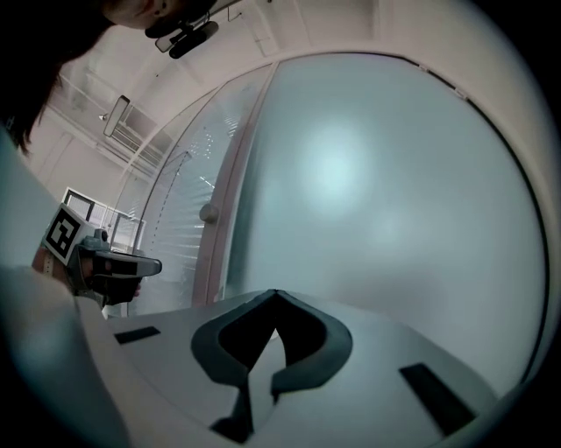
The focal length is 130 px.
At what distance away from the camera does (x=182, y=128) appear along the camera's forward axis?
50.3 centimetres

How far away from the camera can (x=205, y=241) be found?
19.7cm

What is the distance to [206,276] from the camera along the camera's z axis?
0.588ft

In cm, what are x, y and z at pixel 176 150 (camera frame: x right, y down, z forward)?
(-43.3, -31.2, 43.3)

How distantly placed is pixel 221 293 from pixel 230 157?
0.254m

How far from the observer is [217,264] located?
0.181 meters

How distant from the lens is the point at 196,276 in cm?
18.3

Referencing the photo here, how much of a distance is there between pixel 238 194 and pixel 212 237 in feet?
0.270

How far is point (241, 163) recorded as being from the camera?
0.238 meters

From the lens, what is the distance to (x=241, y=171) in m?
0.230

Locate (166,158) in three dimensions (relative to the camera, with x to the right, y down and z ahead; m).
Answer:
(-0.486, -0.284, 0.431)

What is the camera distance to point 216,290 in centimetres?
16.9

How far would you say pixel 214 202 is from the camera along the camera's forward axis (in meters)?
0.219

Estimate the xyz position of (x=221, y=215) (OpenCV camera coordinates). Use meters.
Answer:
(-0.095, -0.015, 0.206)

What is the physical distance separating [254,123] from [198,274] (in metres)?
0.348
